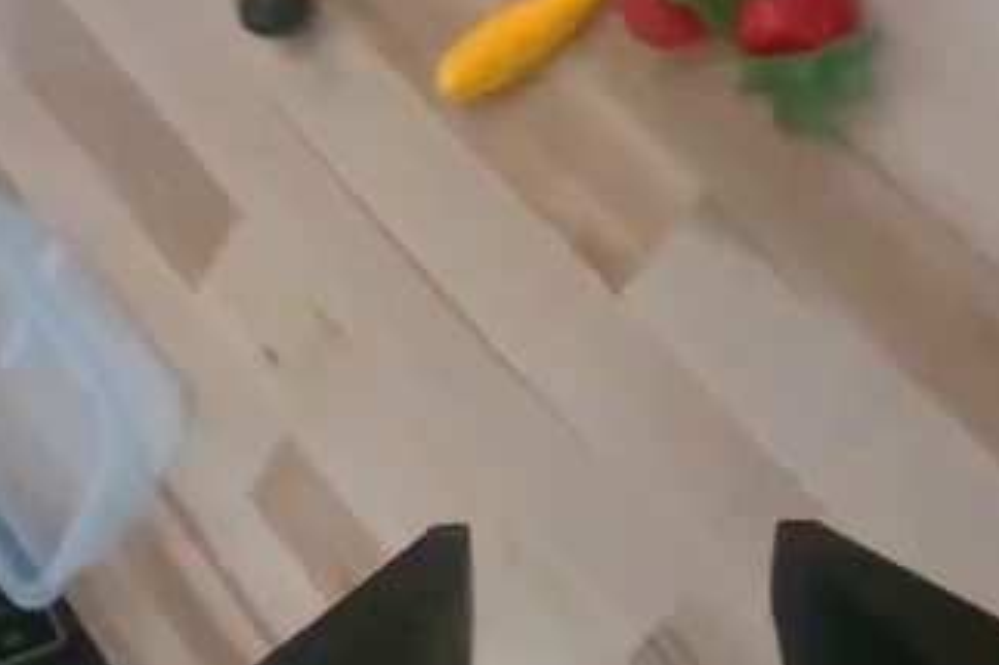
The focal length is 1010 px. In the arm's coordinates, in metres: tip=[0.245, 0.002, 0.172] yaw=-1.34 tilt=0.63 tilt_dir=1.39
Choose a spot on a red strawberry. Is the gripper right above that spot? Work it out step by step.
Red strawberry: at (805, 13)
Where the gripper would land: (959, 386)
Gap right in the picture ≈ -0.035 m
Gap up in the picture ≈ 0.092 m
Picture right, in the arm's axes = (cos(yaw), sin(yaw)) = (cos(-1.34), sin(-1.34)) = (0.229, -0.973)
Picture up, in the arm's axes = (-sin(yaw), cos(yaw)) = (0.973, 0.229)
Move = gap right × picture right + gap up × picture up = -0.035 × (0.229, -0.973) + 0.092 × (0.973, 0.229) = (0.082, 0.055) m
Target = tip + move = (0.245, 0.002) + (0.082, 0.055) = (0.327, 0.057) m
Distance to move = √(0.082² + 0.055²) = 0.099 m
Lined up (within 0.02 m)? 0.099 ≥ 0.02, so no
